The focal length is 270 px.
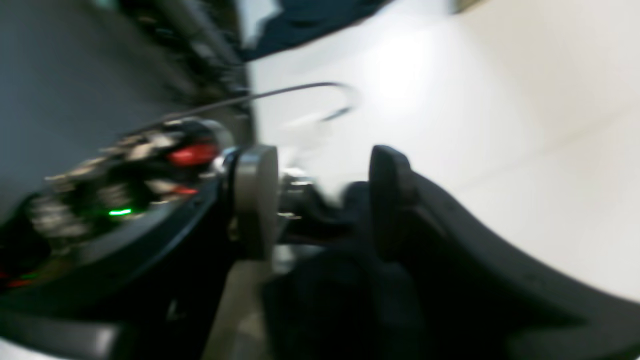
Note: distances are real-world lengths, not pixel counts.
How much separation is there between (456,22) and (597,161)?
0.920ft

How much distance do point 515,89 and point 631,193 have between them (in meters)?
0.150

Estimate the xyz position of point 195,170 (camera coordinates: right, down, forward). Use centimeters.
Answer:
(-10.9, -0.9, 23.9)

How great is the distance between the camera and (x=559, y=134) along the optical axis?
0.881ft

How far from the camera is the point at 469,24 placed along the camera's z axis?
39.6 centimetres

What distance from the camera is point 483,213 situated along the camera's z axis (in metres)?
0.262

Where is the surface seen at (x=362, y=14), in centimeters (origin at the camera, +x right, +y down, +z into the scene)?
(8.1, -32.2, 52.9)

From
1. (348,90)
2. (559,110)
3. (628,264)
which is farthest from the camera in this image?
(348,90)

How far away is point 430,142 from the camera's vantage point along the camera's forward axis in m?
0.325

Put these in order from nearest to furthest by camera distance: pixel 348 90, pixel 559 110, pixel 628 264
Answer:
pixel 628 264 < pixel 559 110 < pixel 348 90

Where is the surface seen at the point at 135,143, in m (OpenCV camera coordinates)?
(-0.156, -0.031, 0.230)

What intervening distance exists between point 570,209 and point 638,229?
43 mm

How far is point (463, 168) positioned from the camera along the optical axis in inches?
11.49

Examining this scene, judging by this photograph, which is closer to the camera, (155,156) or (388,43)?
(155,156)

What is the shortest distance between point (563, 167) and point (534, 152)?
0.027 metres

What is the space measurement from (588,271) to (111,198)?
386 mm

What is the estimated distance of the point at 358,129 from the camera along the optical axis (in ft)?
1.257

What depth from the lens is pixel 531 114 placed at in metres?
0.291

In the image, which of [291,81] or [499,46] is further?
[291,81]

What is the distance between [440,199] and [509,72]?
13.52 inches

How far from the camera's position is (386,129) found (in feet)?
1.191

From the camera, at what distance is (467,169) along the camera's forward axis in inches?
11.43

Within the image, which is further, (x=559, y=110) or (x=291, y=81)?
(x=291, y=81)
